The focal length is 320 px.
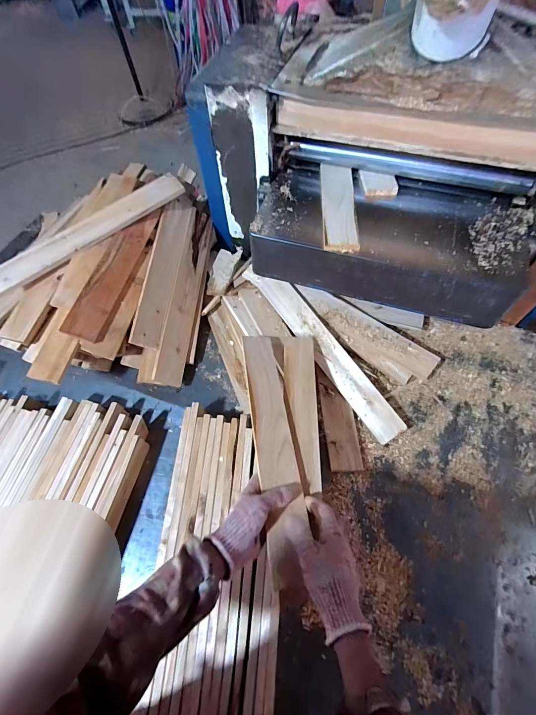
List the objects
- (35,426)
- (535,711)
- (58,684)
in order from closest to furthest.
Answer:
(58,684), (535,711), (35,426)

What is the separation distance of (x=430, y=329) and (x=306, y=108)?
576 millimetres

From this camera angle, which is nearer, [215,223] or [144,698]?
[144,698]

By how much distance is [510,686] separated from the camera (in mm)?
517

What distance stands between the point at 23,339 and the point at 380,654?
0.908m

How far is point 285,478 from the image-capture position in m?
0.537

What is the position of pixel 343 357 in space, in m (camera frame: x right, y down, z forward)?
(0.174, -0.001, 0.754)

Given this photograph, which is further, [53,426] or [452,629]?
[53,426]

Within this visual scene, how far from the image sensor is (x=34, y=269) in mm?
737

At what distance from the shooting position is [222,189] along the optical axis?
0.799m

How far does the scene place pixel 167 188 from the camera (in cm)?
79.7

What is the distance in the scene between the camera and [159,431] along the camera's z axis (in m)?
0.745

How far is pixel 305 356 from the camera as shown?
72.6cm

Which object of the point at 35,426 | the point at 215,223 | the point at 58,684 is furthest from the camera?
the point at 215,223

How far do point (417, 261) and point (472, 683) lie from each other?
0.710m

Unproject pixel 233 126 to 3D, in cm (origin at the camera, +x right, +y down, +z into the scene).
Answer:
(-7.1, -47.0, 66.2)

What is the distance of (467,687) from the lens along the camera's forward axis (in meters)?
0.519

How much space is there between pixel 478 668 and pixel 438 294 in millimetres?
640

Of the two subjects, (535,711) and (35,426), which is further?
(35,426)

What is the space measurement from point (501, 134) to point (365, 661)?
78.1cm

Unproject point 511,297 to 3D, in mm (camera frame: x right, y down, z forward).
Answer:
(445, -110, 593)

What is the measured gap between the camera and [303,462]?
0.567 metres

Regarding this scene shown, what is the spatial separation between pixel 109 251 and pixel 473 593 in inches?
39.50
